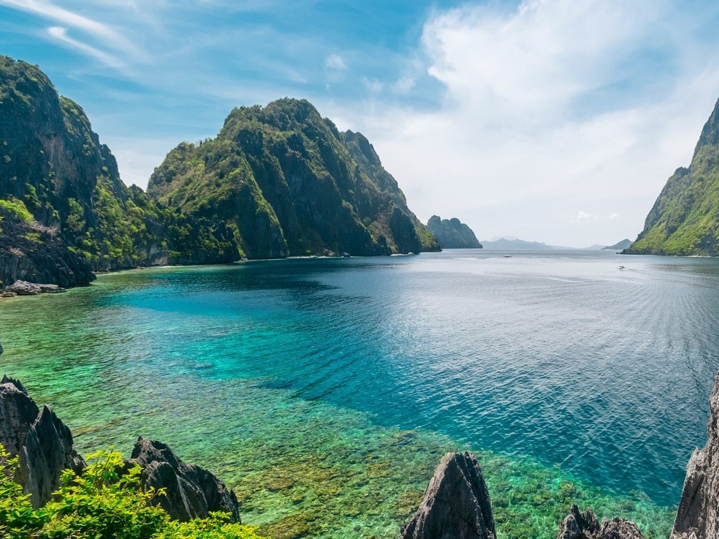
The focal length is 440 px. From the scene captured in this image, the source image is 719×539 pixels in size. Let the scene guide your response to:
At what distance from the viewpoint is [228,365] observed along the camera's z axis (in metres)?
46.2

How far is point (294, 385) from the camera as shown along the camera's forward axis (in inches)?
1609

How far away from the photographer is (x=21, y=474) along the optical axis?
15.0m

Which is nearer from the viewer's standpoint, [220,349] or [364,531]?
[364,531]

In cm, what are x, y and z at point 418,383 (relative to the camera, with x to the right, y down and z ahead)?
(529, 1098, 4267)

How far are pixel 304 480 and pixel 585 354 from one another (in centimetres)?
4175

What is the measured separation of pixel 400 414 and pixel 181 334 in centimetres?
3714

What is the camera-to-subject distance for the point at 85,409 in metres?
31.4

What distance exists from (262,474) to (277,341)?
110 ft

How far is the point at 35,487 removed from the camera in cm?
1503

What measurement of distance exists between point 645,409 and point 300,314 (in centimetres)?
5187

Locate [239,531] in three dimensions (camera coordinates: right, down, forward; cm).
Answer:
(-338, 728, 1164)

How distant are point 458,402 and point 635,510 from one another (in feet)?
51.0

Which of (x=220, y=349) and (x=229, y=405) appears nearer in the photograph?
(x=229, y=405)

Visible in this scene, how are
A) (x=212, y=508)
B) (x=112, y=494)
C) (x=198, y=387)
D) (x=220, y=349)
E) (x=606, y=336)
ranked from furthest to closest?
(x=606, y=336) > (x=220, y=349) > (x=198, y=387) > (x=212, y=508) > (x=112, y=494)

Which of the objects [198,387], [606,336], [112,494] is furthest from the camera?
[606,336]

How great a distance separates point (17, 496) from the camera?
41.7 feet

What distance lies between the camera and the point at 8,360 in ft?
136

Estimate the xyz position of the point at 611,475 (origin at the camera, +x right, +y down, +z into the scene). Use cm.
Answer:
(1426, 1195, 2706)

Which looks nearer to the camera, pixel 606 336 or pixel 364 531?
pixel 364 531

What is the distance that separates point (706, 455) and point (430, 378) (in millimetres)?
30837

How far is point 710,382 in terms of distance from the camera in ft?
142

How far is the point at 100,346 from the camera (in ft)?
165
